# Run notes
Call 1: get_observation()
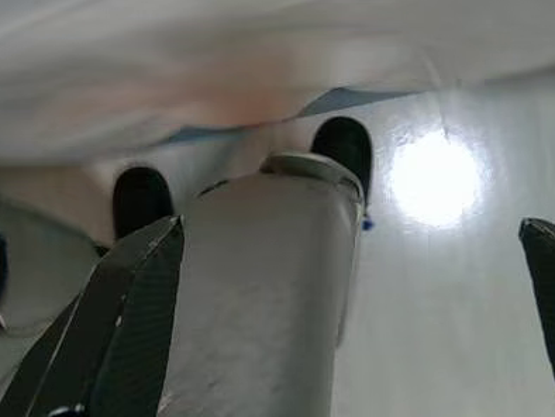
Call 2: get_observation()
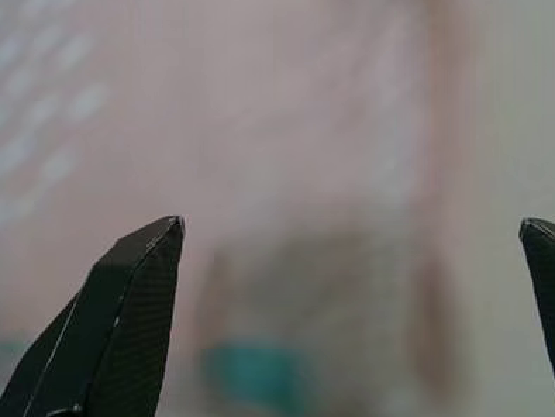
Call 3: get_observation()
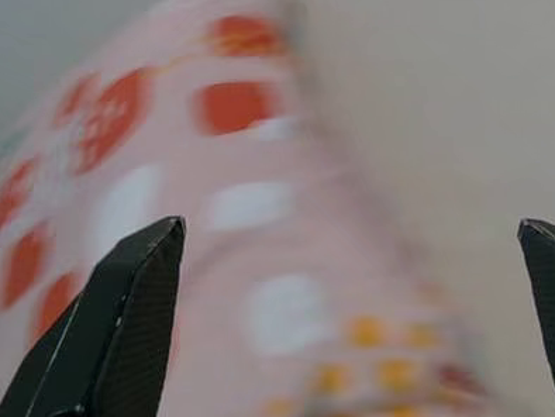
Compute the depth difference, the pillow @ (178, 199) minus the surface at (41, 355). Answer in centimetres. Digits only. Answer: 28.3
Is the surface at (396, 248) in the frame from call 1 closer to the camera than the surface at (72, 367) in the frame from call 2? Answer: No
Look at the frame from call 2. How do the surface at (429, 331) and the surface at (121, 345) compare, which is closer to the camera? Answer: surface at (121, 345)
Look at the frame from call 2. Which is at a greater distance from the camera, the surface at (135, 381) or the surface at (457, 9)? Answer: surface at (457, 9)
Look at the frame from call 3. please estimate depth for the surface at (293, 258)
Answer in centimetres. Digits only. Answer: 30.7
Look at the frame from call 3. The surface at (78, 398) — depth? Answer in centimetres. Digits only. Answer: 7.0
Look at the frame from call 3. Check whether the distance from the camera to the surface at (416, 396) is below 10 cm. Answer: No
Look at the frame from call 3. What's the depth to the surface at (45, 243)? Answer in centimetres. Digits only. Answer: 41.6
